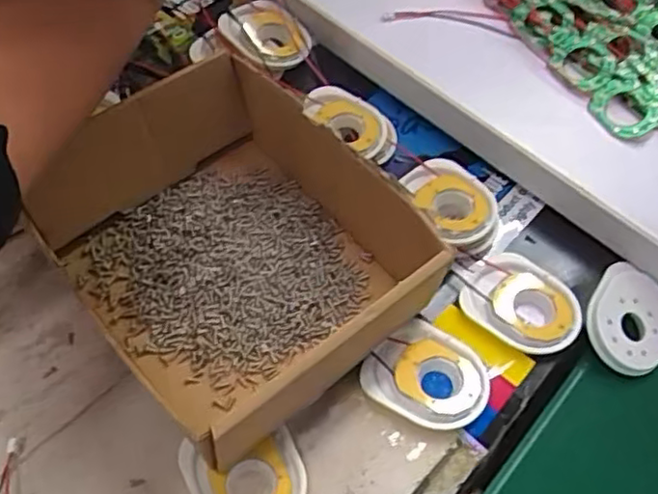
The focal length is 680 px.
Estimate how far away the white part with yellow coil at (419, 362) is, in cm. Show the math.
Opposite edges: (375, 346), (484, 408)
Actual size: about 5.9 cm
Size in pixels = sqrt((484 - 375)^2 + (408 - 346)^2) = 125 px
Depth = focal length * actual size / size in pixels = 680 * 5.9 / 125 = 32.1 cm
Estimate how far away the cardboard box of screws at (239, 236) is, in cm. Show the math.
Opposite edges: (111, 105), (337, 381)
Actual size: about 17.5 cm
Size in pixels = sqrt((337 - 111)^2 + (381 - 105)^2) = 357 px
Depth = focal length * actual size / size in pixels = 680 * 17.5 / 357 = 33.3 cm
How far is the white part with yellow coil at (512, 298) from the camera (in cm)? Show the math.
Opposite edges: (472, 273), (575, 339)
Actual size: about 6.3 cm
Size in pixels = sqrt((575 - 472)^2 + (339 - 273)^2) = 122 px
Depth = focal length * actual size / size in pixels = 680 * 6.3 / 122 = 35.1 cm
